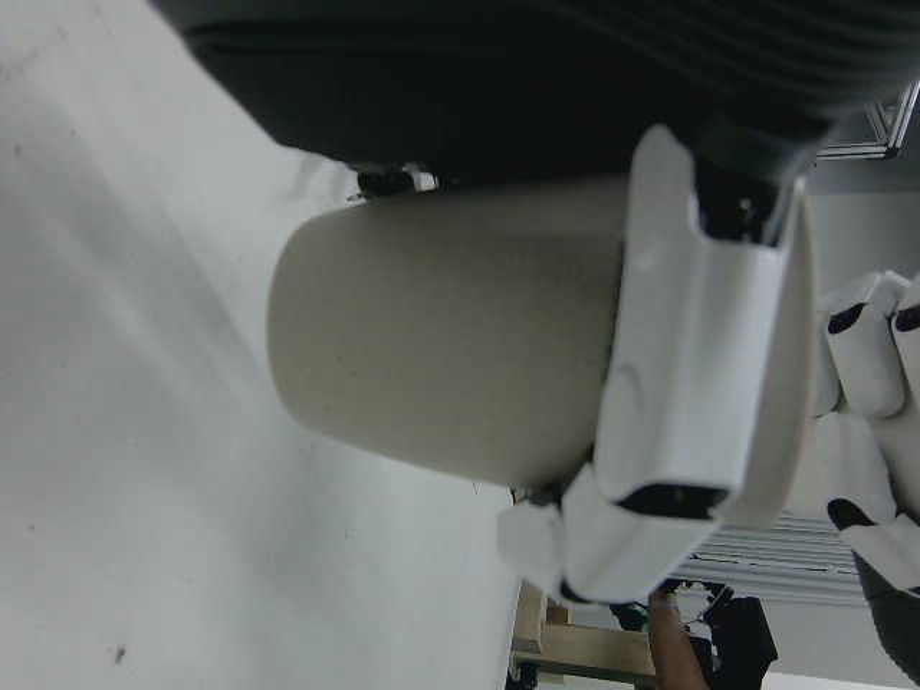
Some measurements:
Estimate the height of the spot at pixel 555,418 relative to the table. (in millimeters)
roughly 207 millimeters
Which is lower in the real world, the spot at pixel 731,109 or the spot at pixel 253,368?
the spot at pixel 253,368
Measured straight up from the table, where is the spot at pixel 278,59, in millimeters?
roughly 174 millimeters
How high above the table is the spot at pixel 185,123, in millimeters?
roughly 0 millimeters
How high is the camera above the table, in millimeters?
roughly 221 millimeters
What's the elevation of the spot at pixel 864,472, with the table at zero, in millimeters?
roughly 289 millimeters
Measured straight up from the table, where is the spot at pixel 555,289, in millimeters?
roughly 206 millimeters
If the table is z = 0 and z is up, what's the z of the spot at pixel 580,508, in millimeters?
roughly 212 millimeters
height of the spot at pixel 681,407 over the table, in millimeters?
roughly 225 millimeters
